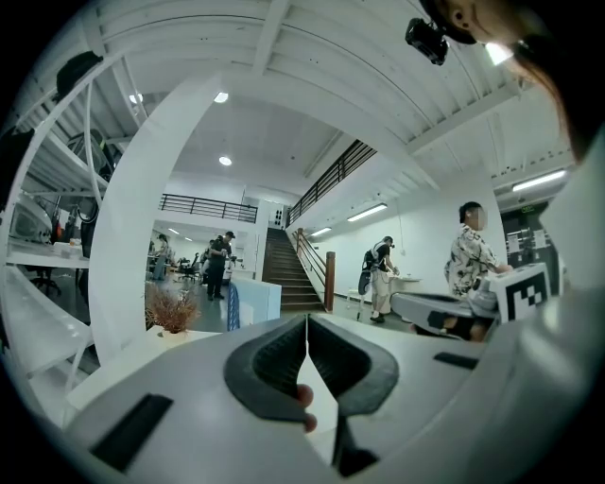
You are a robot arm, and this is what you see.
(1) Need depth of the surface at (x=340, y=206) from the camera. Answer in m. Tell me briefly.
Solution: Looks like 3.50 m.
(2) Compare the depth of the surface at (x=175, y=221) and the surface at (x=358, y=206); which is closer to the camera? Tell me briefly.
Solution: The surface at (x=358, y=206), I think.
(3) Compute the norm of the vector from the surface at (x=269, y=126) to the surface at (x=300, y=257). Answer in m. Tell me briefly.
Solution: Around 5.23 m.
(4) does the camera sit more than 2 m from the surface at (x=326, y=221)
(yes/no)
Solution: yes
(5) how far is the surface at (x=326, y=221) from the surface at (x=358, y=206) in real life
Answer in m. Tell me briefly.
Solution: Somewhere around 1.43 m.
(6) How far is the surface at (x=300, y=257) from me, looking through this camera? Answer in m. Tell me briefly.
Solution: Its depth is about 4.82 m.
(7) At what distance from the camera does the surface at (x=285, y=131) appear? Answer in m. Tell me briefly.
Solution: That's 4.88 m.
